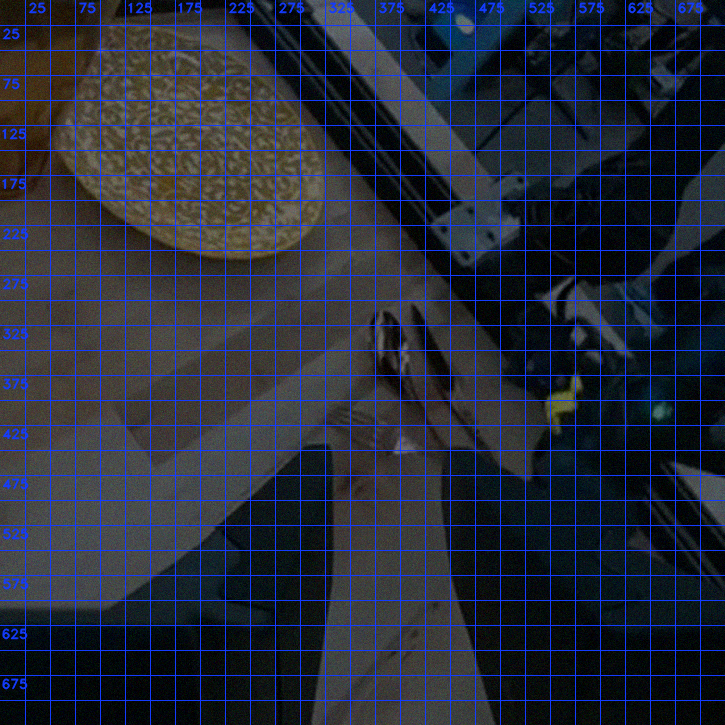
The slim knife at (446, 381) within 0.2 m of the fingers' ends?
No.
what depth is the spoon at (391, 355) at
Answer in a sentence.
Its depth is about 0.507 m.
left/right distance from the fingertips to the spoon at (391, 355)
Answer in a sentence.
It comes to 0.040 m to the right.
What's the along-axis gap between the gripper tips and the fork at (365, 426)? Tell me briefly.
About 0.330 m, forward only.
